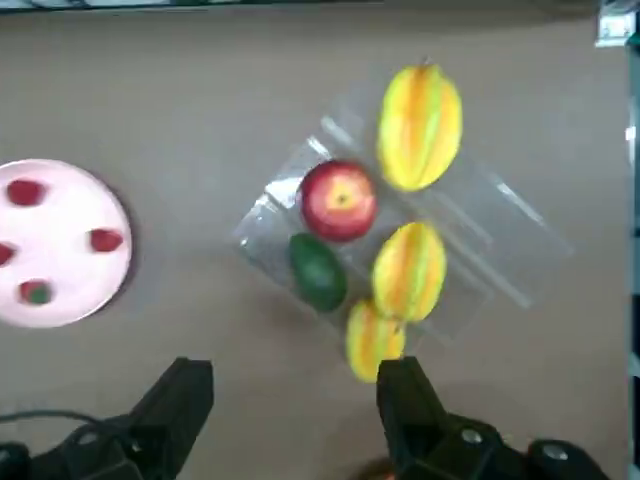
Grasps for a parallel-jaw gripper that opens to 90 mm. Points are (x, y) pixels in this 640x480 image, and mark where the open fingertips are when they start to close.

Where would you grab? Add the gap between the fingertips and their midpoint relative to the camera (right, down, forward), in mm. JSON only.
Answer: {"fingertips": [[364, 127], [464, 134]], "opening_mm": 90, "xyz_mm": [80, -98, 333]}

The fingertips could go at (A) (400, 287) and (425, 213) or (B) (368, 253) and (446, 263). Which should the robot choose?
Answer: B

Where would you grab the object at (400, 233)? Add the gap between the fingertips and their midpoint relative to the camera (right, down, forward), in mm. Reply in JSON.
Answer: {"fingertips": [[366, 289], [446, 264]], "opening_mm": 90, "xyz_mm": [89, 35, 409]}

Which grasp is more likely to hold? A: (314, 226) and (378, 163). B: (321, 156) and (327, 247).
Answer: B

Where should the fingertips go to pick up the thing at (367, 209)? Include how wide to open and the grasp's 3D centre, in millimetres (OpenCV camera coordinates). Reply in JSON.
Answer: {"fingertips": [[331, 155], [337, 246]], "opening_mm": 90, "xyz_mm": [11, -42, 384]}

